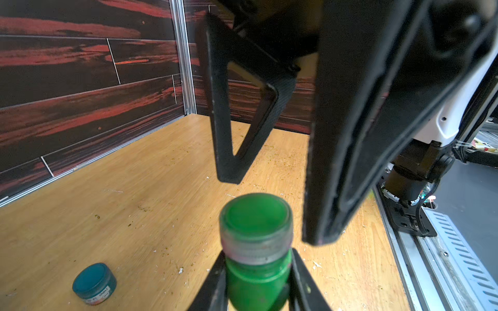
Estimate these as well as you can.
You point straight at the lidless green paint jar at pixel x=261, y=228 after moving 2 millimeters to the right and 35 millimeters up.
